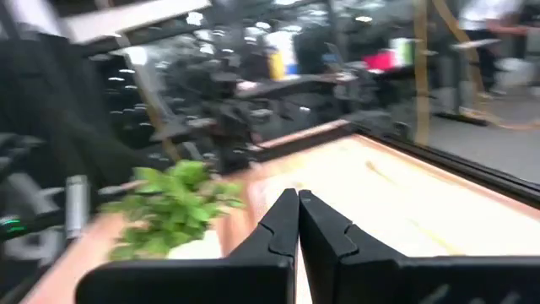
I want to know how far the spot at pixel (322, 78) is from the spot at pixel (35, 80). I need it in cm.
261 centimetres
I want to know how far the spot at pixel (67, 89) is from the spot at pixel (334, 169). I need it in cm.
280 centimetres
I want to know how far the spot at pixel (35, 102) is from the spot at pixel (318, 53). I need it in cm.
339 centimetres
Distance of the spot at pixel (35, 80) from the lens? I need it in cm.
58 centimetres
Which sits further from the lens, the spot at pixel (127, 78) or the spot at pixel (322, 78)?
the spot at pixel (127, 78)
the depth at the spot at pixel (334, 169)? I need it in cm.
61 centimetres
